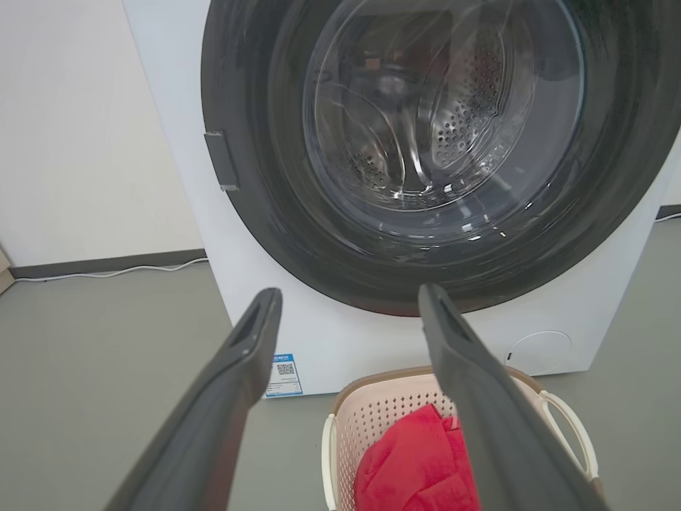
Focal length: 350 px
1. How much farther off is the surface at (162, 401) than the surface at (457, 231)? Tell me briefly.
Looks like 27.5 centimeters.
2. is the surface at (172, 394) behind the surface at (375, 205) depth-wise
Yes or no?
yes
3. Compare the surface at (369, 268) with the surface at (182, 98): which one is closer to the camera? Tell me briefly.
The surface at (182, 98), I think.
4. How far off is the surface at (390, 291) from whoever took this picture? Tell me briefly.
About 49.4 centimeters from the camera.
